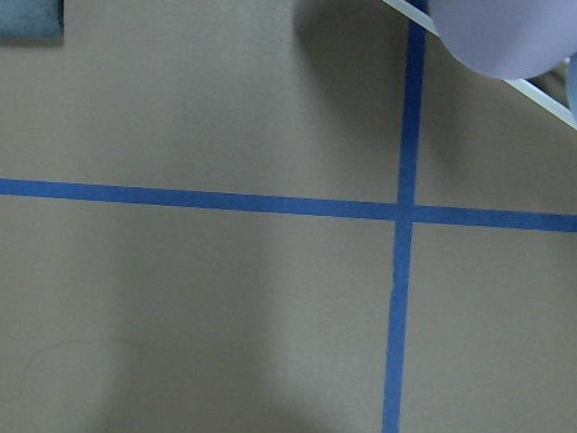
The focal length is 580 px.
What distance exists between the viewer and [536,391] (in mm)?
342

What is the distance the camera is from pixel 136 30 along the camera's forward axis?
35.0cm

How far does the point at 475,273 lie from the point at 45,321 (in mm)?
262

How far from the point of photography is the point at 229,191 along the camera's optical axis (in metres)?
0.35

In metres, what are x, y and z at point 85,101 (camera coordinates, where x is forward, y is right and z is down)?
(0.351, -0.126, -0.071)

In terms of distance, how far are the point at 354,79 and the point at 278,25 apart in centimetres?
5.6

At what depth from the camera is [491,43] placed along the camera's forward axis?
0.26 meters

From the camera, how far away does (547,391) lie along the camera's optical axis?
13.47 inches

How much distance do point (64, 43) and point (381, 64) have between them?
0.643 ft

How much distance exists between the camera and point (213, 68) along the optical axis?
34.9 cm

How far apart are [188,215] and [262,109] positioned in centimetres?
7.8

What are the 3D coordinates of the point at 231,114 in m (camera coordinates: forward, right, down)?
(0.348, -0.035, -0.062)

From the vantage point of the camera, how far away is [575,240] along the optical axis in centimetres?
34.2

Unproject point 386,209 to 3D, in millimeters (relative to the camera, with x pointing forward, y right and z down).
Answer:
(346, 58, -4)

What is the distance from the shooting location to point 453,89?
1.131ft

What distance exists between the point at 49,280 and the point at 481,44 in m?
0.28

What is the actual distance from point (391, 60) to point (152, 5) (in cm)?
14.9

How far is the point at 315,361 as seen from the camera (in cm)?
34.6
